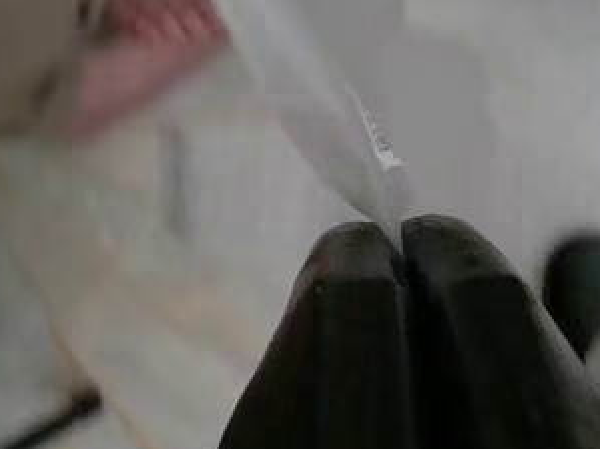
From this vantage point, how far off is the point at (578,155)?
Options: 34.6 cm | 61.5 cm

61.5 cm

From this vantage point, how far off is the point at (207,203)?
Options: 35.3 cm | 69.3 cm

69.3 cm

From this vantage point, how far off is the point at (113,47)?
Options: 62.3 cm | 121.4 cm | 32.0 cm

62.3 cm

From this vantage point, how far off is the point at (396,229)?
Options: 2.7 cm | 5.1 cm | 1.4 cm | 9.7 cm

9.7 cm

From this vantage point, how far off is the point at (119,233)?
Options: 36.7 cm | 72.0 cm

72.0 cm

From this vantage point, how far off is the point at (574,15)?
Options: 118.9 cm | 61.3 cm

61.3 cm

